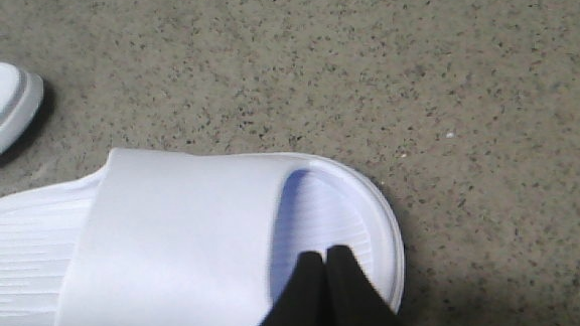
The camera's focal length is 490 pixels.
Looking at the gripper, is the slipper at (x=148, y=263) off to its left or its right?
left
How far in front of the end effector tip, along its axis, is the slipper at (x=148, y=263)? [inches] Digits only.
2.5
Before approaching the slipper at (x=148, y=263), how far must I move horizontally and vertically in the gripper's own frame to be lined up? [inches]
2.6 to the left, 1.4 down
